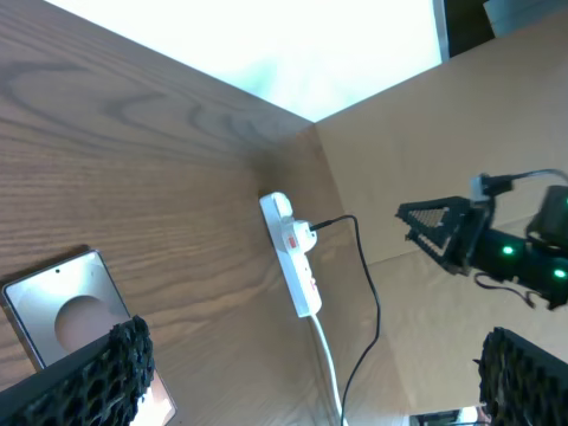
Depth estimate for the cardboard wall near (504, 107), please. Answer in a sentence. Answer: From the viewpoint of this photo, the cardboard wall near (504, 107) is 84.2 centimetres away.
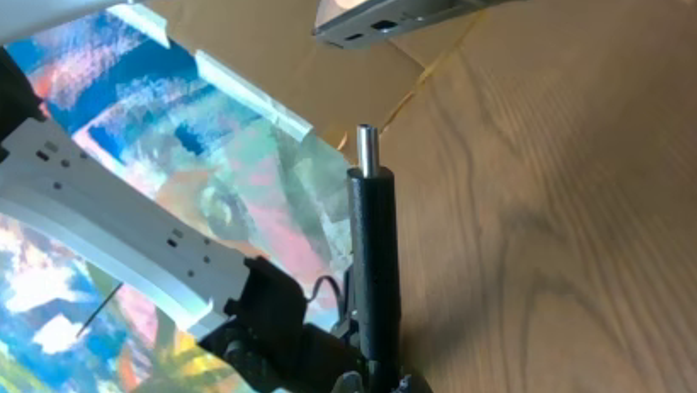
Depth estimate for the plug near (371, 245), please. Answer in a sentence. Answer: From the viewpoint of this photo, the plug near (371, 245) is 9.4 centimetres away.
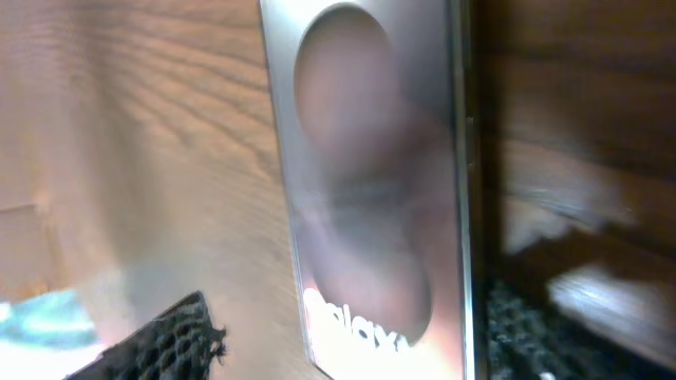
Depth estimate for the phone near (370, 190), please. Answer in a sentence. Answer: From the viewpoint of this photo, the phone near (370, 190) is 9.8 centimetres away.
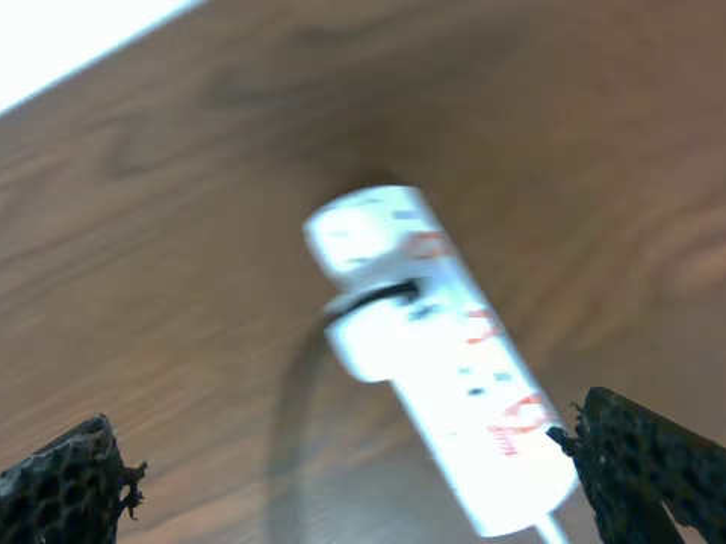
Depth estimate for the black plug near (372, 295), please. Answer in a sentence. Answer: From the viewpoint of this photo, the black plug near (372, 295) is 26.8 centimetres away.
